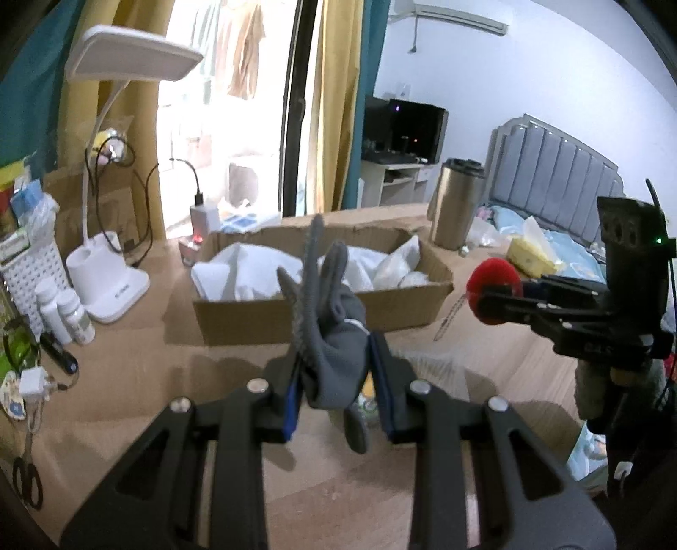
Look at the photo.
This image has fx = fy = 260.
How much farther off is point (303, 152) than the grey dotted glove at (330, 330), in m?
1.141 m.

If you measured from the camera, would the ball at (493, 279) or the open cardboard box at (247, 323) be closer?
The ball.

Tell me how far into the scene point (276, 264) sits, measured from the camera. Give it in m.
0.286 m.

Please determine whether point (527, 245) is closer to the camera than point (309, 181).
Yes.

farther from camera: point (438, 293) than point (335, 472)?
Yes.

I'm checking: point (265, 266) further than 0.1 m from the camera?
Yes.

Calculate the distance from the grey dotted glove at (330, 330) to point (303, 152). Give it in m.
1.325 m.

